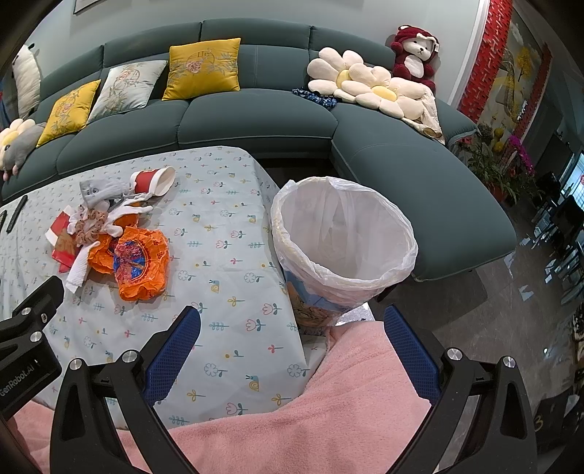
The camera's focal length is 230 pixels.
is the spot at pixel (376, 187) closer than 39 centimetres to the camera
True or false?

false

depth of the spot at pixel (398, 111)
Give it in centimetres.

102.4 centimetres or so.

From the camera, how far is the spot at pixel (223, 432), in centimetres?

It's roughly 14.9 centimetres from the lens.

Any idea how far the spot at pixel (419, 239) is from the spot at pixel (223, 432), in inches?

My estimate is 23.3 inches.

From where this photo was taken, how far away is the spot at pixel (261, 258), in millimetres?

Looks like 329 millimetres.

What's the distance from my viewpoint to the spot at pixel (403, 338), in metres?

The depth is 0.086 metres.

